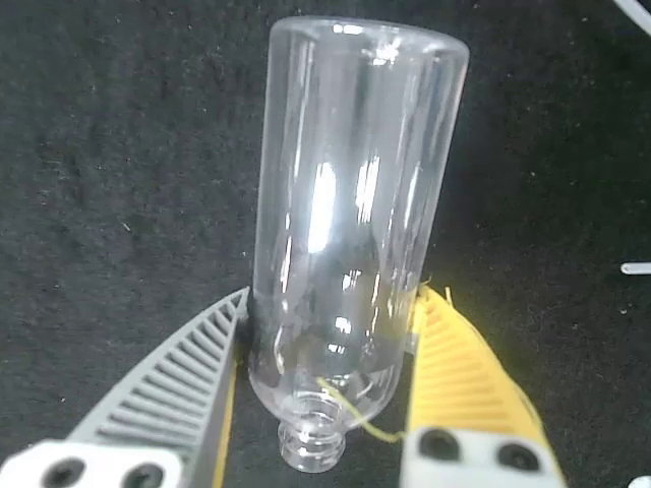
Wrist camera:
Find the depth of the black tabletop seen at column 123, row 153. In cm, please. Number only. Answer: 16.8
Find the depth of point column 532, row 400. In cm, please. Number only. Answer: 17.2
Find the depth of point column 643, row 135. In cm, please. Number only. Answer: 14.5
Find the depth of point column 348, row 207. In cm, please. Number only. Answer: 10.3
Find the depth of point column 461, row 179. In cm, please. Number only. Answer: 15.5
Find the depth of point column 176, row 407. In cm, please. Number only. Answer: 8.8
